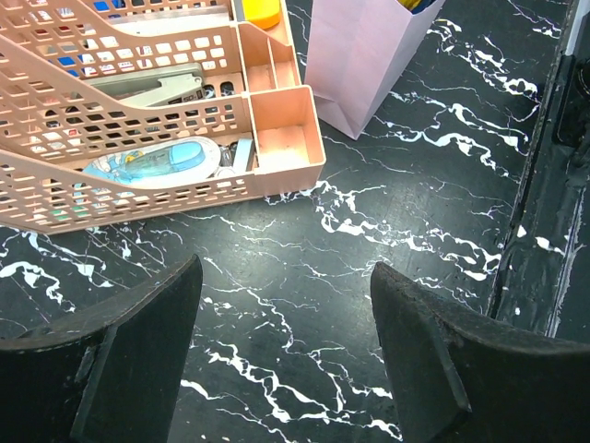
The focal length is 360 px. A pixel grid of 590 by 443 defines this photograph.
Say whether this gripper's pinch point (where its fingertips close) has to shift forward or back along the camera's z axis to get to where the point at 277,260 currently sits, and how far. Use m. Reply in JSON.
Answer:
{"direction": "forward", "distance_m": 0.266}

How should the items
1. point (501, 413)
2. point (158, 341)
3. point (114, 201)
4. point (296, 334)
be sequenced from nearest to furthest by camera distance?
point (501, 413), point (158, 341), point (114, 201), point (296, 334)

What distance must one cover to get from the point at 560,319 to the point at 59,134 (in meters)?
0.581

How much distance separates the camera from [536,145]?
0.449 metres

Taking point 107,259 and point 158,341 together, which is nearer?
point 158,341

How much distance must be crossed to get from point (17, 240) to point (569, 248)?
64.6cm

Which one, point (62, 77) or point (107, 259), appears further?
point (107, 259)

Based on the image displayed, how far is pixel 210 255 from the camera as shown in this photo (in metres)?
0.414

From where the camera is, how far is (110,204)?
13.77 inches

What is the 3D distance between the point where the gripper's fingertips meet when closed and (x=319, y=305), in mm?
271

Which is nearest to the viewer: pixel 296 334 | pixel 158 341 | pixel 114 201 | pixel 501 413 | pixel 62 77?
pixel 501 413

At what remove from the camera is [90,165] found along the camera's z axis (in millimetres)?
413

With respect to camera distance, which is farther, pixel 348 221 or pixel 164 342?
pixel 348 221

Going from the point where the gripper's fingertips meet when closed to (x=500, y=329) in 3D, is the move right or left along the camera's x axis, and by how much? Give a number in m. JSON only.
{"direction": "right", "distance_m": 0.049}

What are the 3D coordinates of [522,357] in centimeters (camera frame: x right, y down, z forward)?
(3.5, 2.0, 5.3)

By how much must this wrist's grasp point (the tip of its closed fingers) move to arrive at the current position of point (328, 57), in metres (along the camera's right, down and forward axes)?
(0.040, -0.175, 0.189)

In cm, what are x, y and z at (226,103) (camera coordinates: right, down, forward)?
(-6.2, -12.0, 36.1)

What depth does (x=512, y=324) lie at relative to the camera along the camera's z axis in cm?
41.3

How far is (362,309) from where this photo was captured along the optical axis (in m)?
0.409

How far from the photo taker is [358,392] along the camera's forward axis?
0.394m

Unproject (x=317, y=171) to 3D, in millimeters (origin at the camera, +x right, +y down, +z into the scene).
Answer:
(29, -53, 361)

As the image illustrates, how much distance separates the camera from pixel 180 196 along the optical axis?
375 mm

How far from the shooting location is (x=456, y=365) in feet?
0.238

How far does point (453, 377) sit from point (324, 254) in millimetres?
344

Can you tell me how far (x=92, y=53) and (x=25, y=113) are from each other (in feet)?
0.321

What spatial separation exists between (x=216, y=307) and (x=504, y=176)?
38.1 centimetres

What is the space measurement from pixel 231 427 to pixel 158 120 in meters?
0.337
